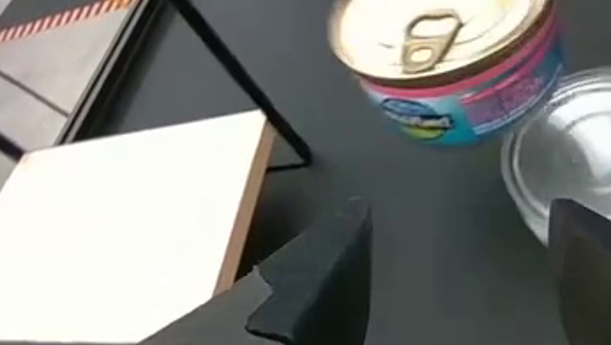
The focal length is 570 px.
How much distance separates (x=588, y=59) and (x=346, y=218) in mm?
252

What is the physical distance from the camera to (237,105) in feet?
1.37

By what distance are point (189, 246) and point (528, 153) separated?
168 millimetres

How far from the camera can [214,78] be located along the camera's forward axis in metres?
0.45

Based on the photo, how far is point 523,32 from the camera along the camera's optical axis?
177 mm

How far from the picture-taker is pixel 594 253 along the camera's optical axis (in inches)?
3.12

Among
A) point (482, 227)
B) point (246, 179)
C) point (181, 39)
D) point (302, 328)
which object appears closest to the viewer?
point (302, 328)

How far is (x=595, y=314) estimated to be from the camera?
0.08 m

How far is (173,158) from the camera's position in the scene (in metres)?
0.34

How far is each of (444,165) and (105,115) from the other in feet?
0.98

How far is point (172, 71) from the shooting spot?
0.48 metres

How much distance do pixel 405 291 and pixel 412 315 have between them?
13mm

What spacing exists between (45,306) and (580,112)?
0.918ft

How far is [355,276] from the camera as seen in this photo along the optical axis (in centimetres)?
8.7

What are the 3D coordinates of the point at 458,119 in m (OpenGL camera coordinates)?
(0.055, 0.019, -0.200)

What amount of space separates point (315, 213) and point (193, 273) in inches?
3.02

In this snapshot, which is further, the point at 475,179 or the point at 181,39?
the point at 181,39

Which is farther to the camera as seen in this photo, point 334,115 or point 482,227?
point 334,115

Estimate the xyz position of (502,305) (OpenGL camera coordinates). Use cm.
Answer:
(8.6, -5.8, -24.4)

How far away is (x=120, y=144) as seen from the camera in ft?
1.22

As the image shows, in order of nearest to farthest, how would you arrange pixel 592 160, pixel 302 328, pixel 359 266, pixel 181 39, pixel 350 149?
pixel 302 328, pixel 359 266, pixel 592 160, pixel 350 149, pixel 181 39

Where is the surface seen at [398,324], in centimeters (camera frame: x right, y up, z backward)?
(4.3, -7.0, -26.5)

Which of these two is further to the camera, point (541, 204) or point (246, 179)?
point (246, 179)
